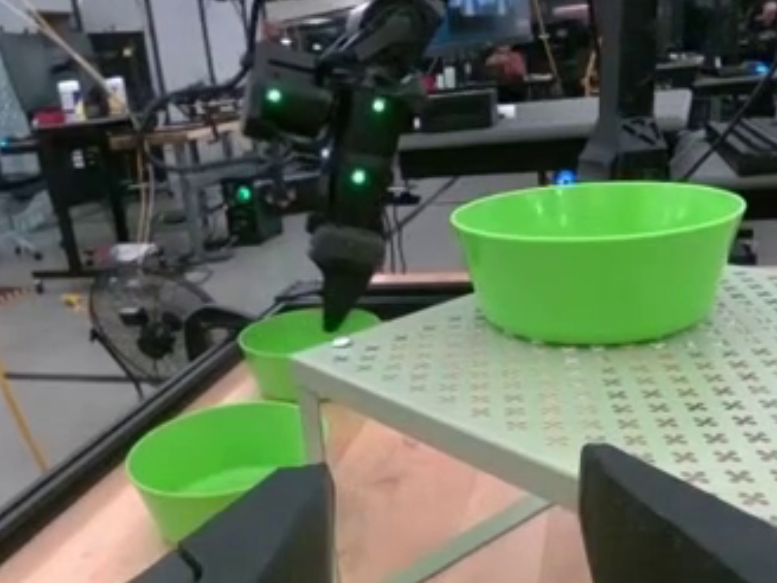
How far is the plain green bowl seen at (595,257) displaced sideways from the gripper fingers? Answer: right by 6.8 centimeters
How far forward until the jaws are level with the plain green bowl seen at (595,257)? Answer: approx. 17.6 centimeters
